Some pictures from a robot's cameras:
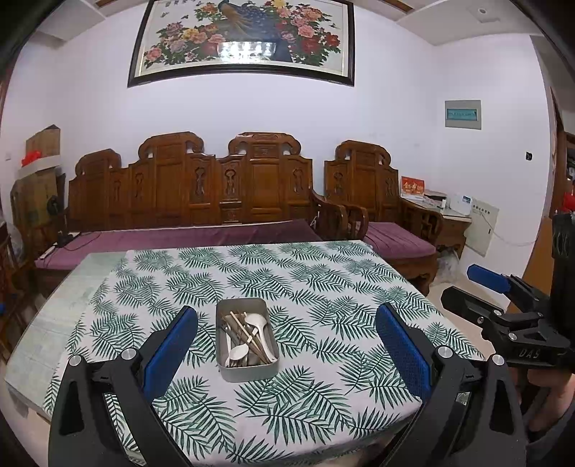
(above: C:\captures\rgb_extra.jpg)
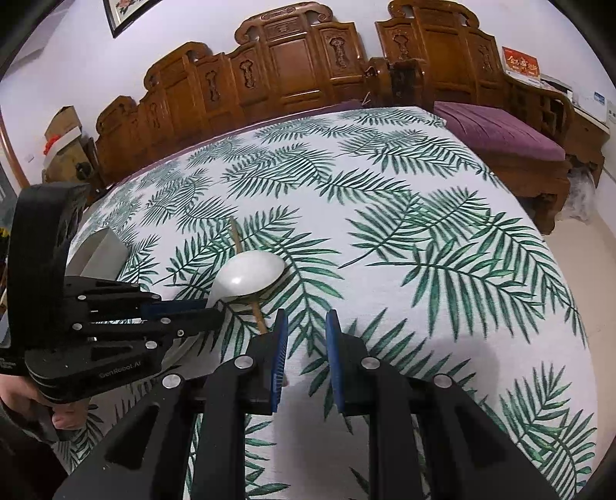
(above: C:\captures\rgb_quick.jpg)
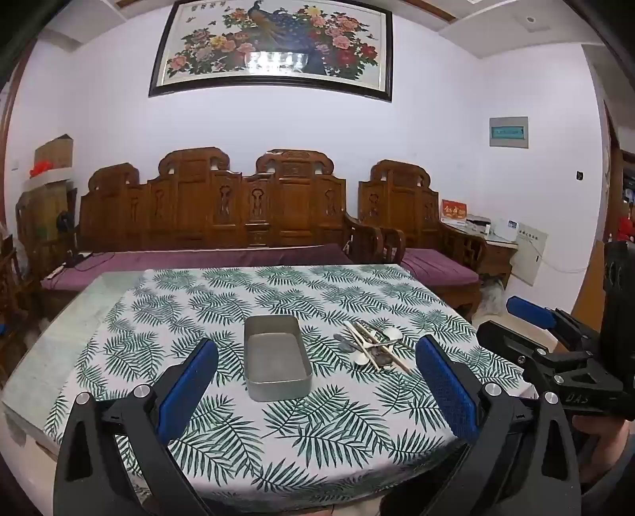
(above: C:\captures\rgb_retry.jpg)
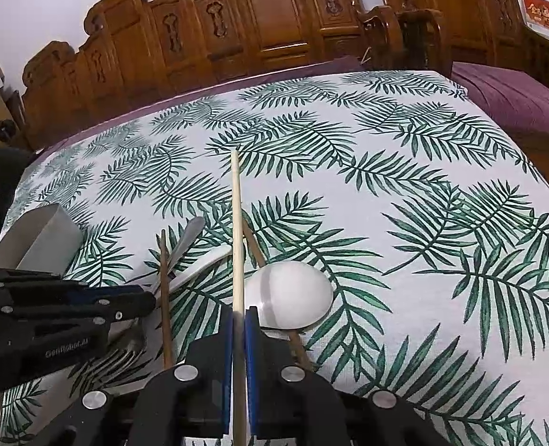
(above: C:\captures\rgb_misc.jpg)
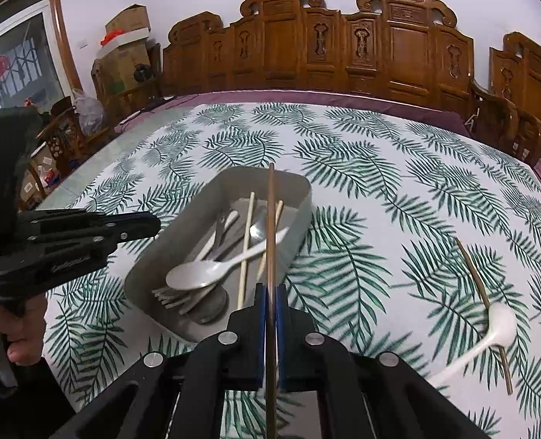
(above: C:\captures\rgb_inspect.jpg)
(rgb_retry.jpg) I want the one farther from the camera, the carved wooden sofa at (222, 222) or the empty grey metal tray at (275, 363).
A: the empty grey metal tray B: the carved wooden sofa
B

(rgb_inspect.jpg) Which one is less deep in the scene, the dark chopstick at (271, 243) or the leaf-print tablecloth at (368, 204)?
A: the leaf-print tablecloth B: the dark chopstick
B

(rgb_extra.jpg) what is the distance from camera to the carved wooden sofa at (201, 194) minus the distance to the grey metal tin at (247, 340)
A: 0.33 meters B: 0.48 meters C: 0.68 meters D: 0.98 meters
D

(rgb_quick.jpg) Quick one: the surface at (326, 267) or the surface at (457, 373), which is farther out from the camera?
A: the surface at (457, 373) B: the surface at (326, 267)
B

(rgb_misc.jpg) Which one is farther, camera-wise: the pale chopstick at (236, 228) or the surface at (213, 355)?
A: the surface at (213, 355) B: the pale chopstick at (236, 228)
B

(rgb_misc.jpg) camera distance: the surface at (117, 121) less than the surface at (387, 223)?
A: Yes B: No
B

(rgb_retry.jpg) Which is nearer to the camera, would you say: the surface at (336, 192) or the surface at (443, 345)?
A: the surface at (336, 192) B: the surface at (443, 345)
B

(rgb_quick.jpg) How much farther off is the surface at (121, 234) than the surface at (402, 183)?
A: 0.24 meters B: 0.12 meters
B

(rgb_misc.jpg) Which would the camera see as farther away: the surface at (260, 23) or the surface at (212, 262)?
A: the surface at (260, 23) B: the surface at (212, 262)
A

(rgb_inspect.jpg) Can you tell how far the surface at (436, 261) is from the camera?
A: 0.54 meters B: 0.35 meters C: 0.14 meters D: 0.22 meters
D

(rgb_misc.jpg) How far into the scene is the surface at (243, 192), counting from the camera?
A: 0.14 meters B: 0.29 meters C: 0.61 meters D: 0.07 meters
B

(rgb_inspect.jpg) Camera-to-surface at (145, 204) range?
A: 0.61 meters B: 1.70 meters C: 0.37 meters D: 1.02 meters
C

